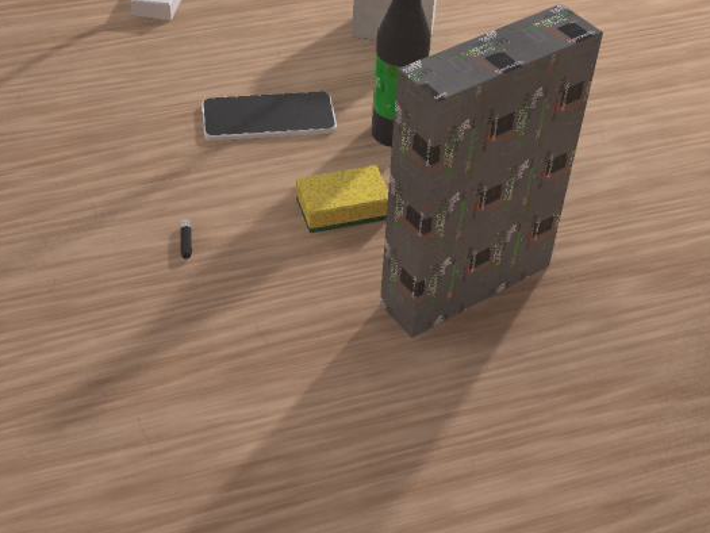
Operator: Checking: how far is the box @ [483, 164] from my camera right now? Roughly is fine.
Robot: 983 mm
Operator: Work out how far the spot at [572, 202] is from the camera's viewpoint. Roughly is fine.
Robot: 1248 mm
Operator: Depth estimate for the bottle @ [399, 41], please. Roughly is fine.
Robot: 1203 mm
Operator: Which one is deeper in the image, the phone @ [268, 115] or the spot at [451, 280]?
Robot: The phone @ [268, 115]
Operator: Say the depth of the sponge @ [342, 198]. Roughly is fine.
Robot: 1194 mm
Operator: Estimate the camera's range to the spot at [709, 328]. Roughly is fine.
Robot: 1122 mm
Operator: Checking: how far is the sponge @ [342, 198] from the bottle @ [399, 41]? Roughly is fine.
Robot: 182 mm
